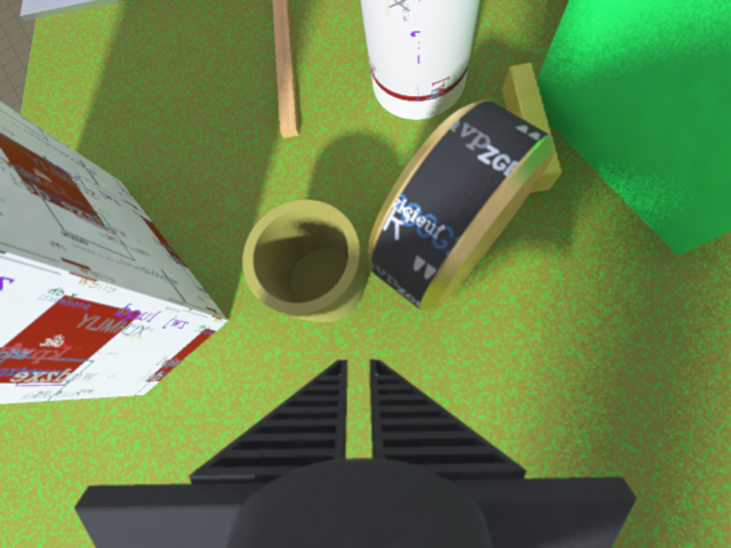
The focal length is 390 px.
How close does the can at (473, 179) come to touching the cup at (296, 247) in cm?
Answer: 0.3cm
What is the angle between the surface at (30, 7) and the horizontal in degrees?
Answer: 1 degree
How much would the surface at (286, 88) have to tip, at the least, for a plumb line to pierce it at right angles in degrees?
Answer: 1 degree
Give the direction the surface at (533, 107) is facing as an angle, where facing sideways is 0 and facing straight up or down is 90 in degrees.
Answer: 90 degrees
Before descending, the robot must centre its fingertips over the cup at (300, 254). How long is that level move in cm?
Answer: 5.1cm
